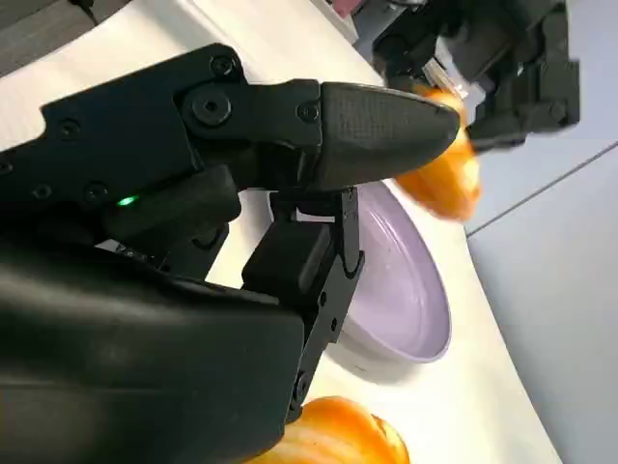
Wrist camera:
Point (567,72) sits 19.2 centimeters from the camera.
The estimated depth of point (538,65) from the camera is 19.1 centimeters.
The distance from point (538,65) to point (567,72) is 1.6 centimeters.
